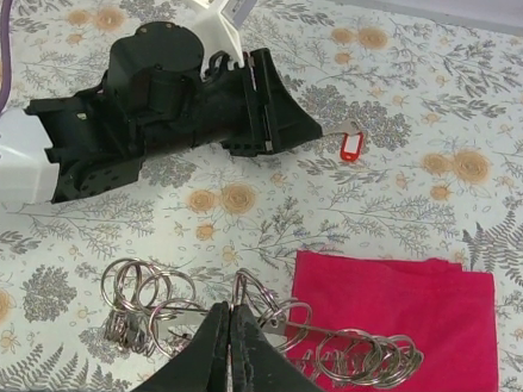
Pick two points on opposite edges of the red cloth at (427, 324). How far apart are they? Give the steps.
Actual size ≈ 18.1 cm
Edge pixels: (313, 323), (495, 326)
Size in pixels = sqrt((495 - 313)^2 + (326 - 323)^2) = 182 px
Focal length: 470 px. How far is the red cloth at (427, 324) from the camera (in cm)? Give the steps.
Distance from the camera = focal length * actual size / size in pixels = 470 * 18.1 / 182 = 46.7 cm
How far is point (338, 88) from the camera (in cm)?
59.3
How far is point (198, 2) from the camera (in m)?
0.44
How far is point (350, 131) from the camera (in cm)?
56.7
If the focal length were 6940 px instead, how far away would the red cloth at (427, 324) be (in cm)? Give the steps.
Distance from the camera = focal length * actual size / size in pixels = 6940 * 18.1 / 182 = 690.2 cm
